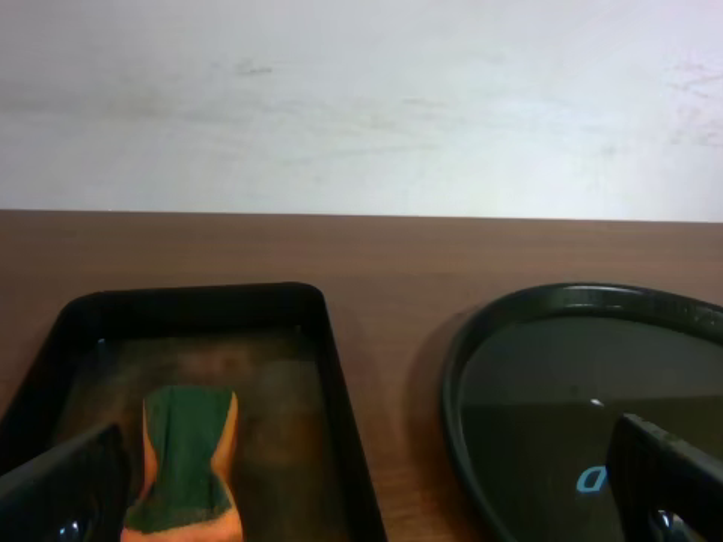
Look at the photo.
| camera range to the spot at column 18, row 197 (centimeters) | 58.0 |
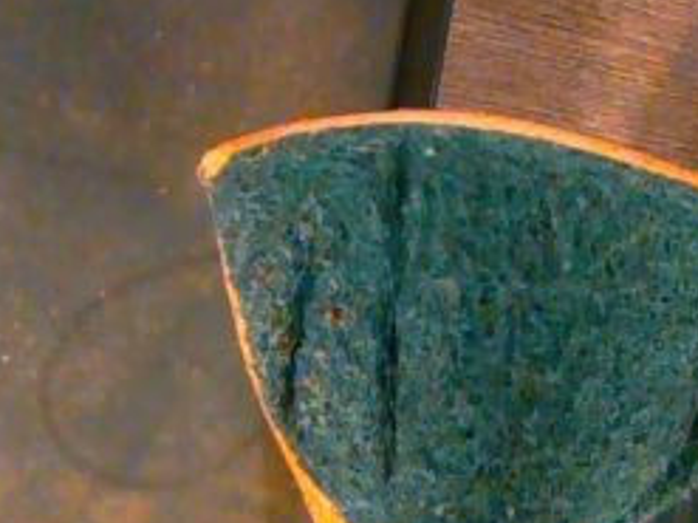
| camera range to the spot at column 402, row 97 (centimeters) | 20.6 |
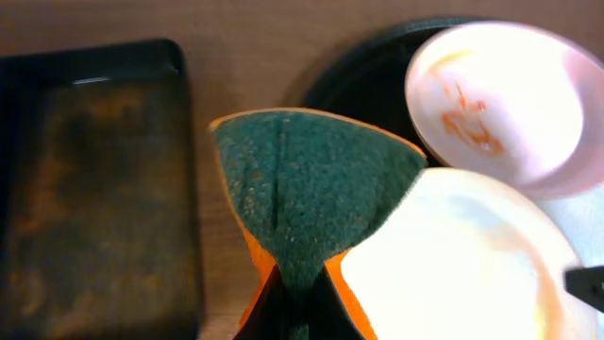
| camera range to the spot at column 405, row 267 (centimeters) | 23.8 |
